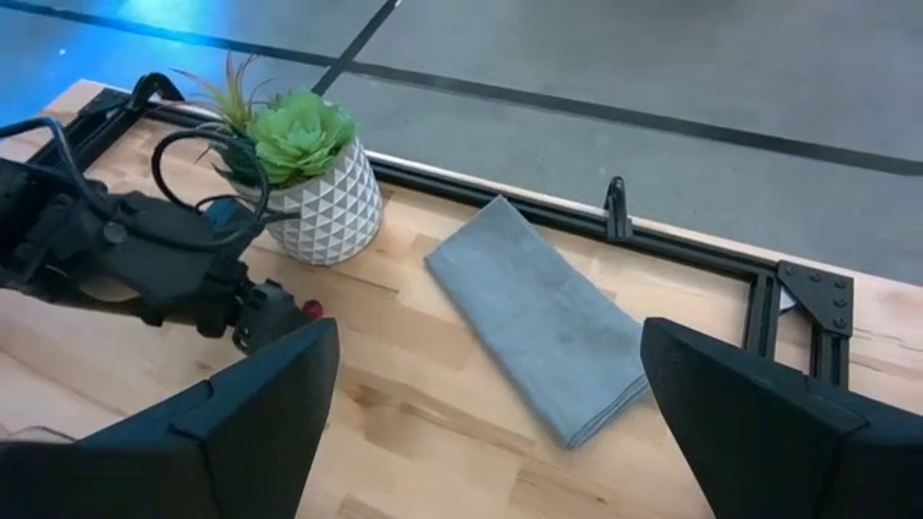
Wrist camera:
To grasp the grey cloth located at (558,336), the jaws have to slide right.
For the fingertips to be even with the grey cloth, the arm must advance 29.4 cm.
